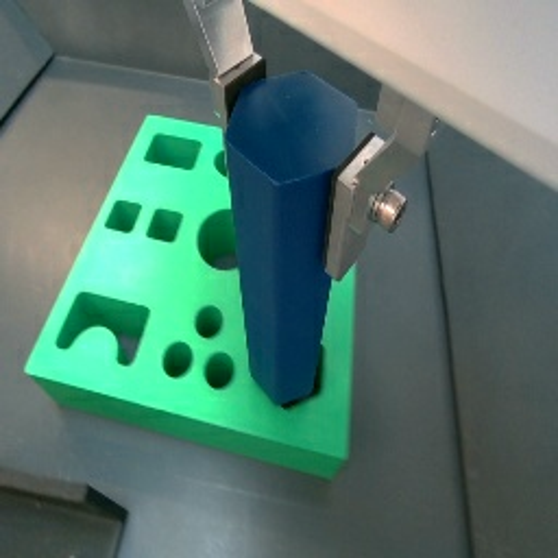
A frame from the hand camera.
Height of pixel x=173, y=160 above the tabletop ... 2.6cm
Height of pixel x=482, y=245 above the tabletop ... 4.6cm
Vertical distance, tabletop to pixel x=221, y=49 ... 21.4cm
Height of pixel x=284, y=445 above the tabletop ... 4.5cm
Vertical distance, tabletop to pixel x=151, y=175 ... 5.1cm
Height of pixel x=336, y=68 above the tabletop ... 4.0cm
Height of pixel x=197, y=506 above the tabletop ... 0.0cm
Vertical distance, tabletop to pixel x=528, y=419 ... 5.1cm
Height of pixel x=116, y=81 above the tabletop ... 0.0cm
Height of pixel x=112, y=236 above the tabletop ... 5.0cm
